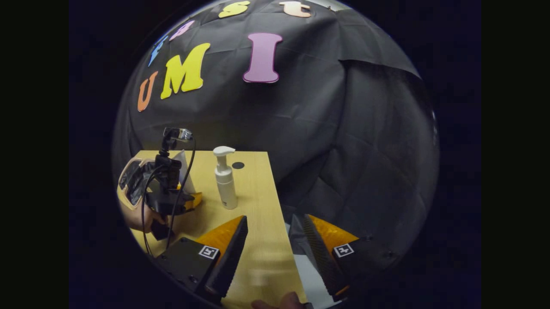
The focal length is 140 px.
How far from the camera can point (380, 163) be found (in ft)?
1.63

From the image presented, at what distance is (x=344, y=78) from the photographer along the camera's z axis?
57.2cm

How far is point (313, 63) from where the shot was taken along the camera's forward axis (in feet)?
1.77

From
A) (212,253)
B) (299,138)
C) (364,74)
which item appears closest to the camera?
(212,253)

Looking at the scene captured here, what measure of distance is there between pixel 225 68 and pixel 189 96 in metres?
0.25

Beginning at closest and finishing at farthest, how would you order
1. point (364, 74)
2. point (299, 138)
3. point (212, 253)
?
point (212, 253), point (364, 74), point (299, 138)

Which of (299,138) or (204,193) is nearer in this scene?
(204,193)

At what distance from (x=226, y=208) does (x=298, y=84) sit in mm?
723

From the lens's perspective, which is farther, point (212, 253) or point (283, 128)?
point (283, 128)

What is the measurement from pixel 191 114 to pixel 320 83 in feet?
2.40

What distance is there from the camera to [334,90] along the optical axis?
628mm

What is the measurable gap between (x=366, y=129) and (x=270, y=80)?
54.2cm

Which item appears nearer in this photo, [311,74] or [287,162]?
[311,74]

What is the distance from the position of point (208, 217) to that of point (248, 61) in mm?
786

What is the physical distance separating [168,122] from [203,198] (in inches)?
24.17

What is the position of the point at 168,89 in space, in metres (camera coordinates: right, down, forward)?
(-0.606, -0.510, 0.516)

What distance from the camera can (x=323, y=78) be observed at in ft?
1.95

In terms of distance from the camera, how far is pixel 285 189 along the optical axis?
3.268 ft

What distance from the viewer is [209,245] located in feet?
0.26

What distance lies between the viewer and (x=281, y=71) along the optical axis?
21.97 inches

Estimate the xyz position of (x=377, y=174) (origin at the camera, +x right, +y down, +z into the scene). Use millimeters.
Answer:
(475, 37, 518)

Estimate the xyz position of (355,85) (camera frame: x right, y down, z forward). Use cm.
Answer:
(42.7, -49.0, 52.5)

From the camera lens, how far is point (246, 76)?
548mm
